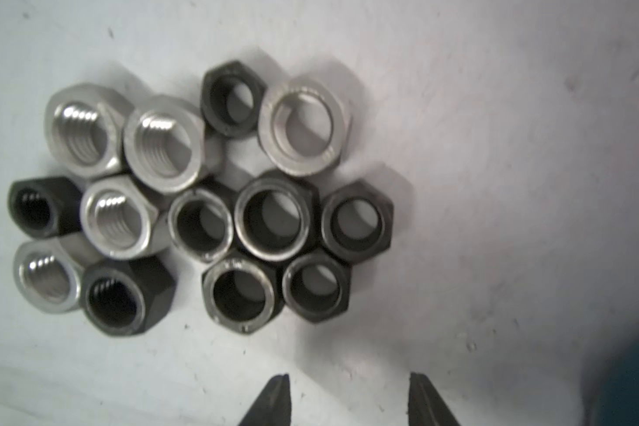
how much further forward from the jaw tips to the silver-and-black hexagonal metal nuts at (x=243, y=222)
1.4 centimeters.
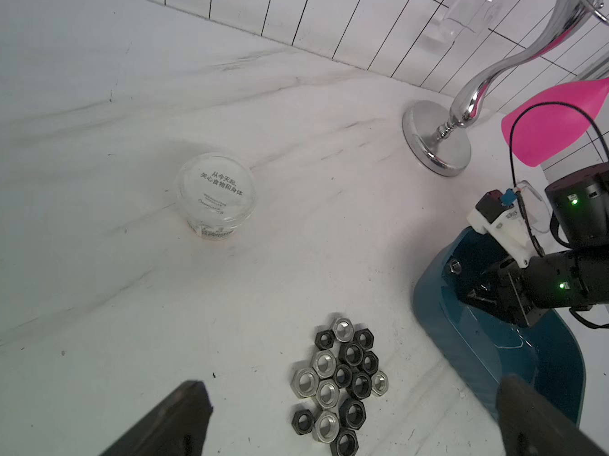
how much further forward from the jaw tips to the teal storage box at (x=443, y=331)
19.8 centimeters.
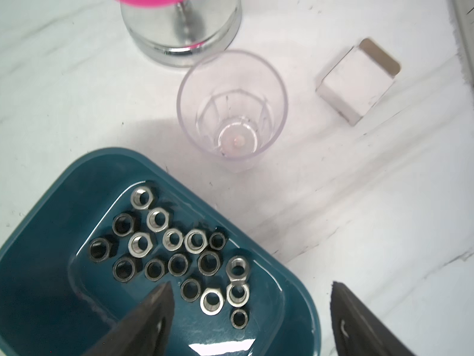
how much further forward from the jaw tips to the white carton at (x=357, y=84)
18.6 centimeters.
